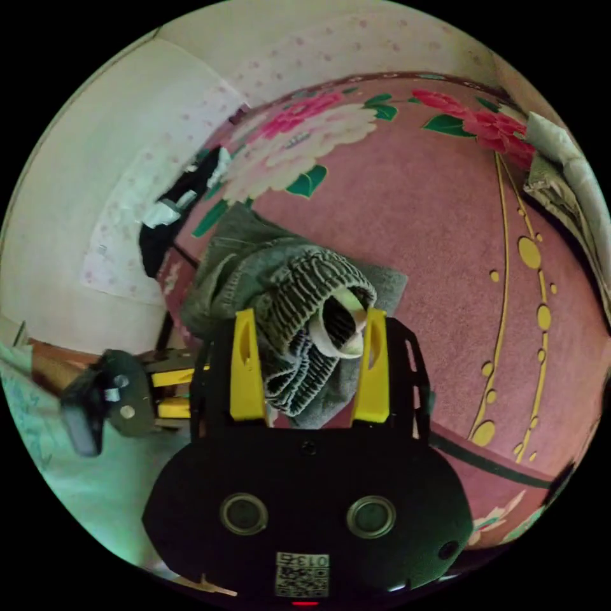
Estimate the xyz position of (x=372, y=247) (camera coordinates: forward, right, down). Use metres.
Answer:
(0.294, 0.117, -0.112)

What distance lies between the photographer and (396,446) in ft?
0.14

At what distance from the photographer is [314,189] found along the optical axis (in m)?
0.39

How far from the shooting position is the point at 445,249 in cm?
23.2

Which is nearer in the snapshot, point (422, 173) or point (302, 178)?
point (422, 173)

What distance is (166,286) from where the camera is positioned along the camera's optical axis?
2.268 ft

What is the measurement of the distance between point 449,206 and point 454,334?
0.24m

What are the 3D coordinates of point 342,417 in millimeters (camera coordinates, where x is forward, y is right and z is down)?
(245, 56, 166)

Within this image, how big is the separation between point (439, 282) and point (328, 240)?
218mm

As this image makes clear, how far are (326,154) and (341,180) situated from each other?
0.16 metres

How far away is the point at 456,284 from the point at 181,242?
3.483ft

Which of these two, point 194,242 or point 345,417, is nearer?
point 345,417

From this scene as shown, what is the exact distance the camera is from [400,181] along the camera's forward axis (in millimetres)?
292

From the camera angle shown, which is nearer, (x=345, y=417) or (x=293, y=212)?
(x=345, y=417)

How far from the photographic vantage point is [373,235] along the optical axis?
297 millimetres

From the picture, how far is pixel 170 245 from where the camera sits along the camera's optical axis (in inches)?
32.88

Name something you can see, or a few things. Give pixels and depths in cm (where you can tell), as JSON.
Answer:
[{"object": "jeans", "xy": [300, 280]}, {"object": "dark garment", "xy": [156, 248], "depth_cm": 81.1}]

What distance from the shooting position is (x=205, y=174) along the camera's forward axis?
2.440ft
